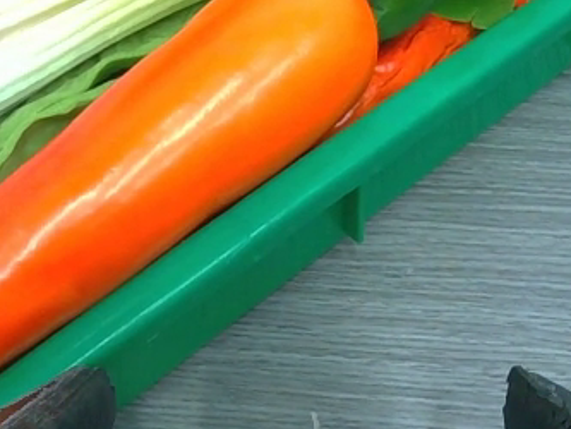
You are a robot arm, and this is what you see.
Operator: If I'm looking through this camera, how far away is the green tray seen at (x=144, y=328)? Use inches. Roughly is fine. Format: JSON
Robot: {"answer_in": 6}
Operator: Is the target, the green tray seen at (x=144, y=328), left or right of where the fingers are? Format: JSON
Robot: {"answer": "left"}
